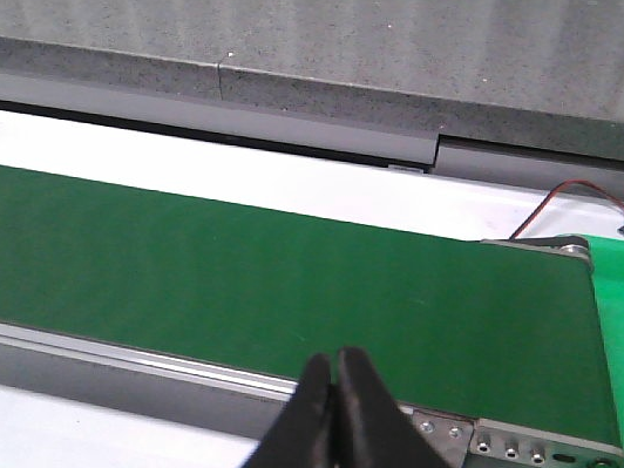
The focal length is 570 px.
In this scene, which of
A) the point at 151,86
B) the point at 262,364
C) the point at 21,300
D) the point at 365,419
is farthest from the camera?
the point at 151,86

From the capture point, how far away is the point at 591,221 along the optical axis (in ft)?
1.670

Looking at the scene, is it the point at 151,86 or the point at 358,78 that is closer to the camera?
the point at 358,78

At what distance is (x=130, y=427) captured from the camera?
36.7 centimetres

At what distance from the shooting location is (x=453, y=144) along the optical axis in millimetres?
547

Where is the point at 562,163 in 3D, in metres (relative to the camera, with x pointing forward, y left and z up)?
(0.524, -0.232, 0.065)

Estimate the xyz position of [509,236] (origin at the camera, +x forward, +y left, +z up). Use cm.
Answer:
(49.8, -17.4, -0.2)

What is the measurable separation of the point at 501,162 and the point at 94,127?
1.387 feet

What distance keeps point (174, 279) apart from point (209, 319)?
4.2cm

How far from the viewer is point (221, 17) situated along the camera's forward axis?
2.066 ft

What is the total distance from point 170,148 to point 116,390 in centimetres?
30.3

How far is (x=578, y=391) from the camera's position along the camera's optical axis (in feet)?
1.022

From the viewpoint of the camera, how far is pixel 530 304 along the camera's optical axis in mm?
360

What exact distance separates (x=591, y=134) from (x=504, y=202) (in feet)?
0.305

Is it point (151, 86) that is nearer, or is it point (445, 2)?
point (151, 86)

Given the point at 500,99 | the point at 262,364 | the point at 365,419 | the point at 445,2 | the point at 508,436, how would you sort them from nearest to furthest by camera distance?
1. the point at 365,419
2. the point at 508,436
3. the point at 262,364
4. the point at 500,99
5. the point at 445,2

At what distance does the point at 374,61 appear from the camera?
553mm

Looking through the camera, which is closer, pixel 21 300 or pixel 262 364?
pixel 262 364

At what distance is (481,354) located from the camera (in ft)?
1.085

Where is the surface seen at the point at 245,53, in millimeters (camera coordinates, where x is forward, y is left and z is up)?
(561, 63, 174)

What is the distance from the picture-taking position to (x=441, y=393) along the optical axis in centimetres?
31.3

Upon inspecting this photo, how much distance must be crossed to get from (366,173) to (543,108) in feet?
0.561

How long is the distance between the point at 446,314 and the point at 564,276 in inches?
3.59
